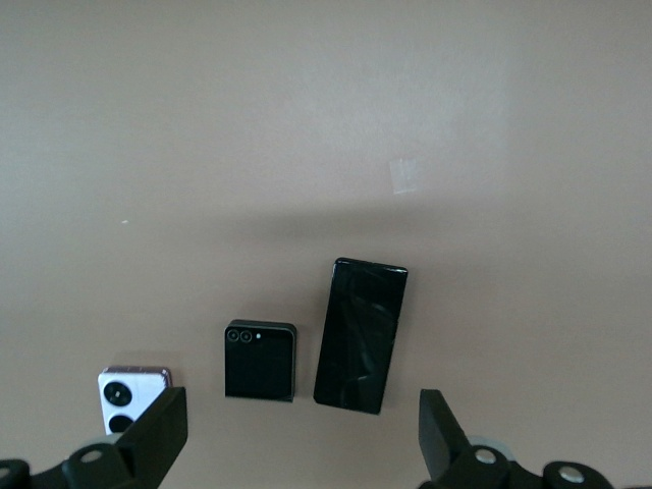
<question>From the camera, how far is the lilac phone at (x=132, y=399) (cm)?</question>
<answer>42.2 cm.</answer>
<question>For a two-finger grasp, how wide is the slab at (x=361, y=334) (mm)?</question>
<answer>70 mm.</answer>
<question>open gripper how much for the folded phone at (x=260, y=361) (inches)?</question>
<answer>2.8 in.</answer>
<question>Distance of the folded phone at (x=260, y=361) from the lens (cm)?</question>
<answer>40.2 cm.</answer>
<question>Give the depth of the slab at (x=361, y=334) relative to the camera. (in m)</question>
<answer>0.391 m.</answer>
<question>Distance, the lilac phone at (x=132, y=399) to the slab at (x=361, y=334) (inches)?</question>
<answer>10.1 in.</answer>
